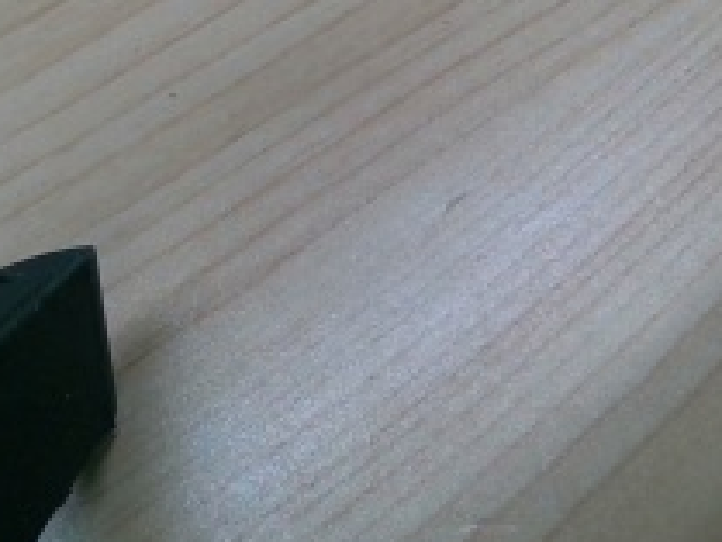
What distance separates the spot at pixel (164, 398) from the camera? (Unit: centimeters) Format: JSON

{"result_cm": 9}

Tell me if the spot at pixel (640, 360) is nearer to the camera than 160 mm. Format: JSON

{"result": true}

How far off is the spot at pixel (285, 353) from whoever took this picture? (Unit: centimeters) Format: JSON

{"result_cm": 10}

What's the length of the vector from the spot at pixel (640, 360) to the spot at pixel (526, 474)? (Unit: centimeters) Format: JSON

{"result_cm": 2}

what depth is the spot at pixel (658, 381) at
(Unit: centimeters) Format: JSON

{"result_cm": 9}

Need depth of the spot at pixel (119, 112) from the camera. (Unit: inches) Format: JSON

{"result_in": 4}

